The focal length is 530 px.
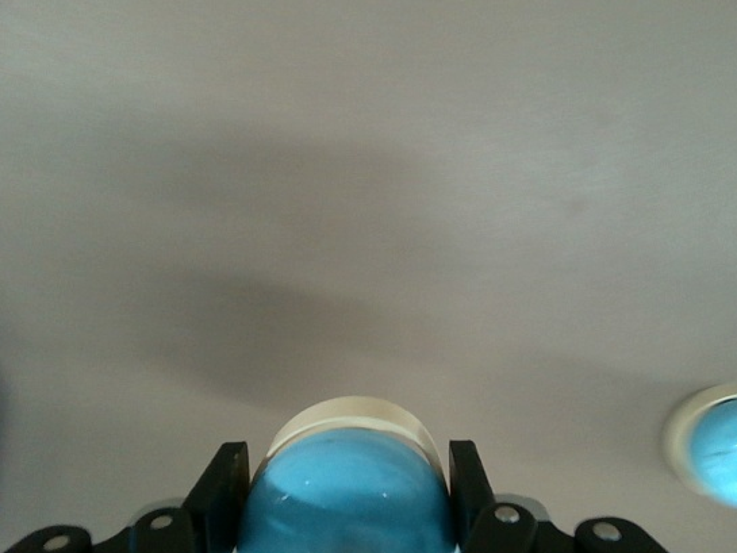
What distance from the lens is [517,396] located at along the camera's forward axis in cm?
29.5

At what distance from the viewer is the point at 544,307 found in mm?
284

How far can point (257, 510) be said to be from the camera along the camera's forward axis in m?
0.131

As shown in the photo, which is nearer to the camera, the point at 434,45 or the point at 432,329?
the point at 434,45

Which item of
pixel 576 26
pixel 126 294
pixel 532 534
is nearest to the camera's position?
pixel 532 534

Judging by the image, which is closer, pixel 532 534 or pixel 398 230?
pixel 532 534

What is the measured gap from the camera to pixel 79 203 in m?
0.288

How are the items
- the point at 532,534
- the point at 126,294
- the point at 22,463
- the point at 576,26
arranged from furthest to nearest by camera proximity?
the point at 22,463
the point at 126,294
the point at 576,26
the point at 532,534

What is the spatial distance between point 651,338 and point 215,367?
0.245m

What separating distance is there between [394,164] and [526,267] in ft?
0.296

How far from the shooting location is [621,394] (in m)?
0.291

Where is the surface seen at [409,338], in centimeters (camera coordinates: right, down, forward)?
(2.3, 3.5, 29.3)

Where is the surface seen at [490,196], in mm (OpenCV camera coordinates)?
(64, -42, 275)

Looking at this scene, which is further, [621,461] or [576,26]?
[621,461]

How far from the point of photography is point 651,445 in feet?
0.973

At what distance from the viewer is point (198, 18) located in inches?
10.49

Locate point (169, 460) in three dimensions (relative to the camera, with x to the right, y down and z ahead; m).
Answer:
(-0.119, 0.110, 0.316)

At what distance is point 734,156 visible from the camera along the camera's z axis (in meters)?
0.263

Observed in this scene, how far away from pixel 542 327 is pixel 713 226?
10.4 cm

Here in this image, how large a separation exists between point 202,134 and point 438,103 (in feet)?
0.411

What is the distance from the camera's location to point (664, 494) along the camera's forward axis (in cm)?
30.2

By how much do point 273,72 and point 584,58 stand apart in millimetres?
158

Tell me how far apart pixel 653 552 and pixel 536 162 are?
0.209m
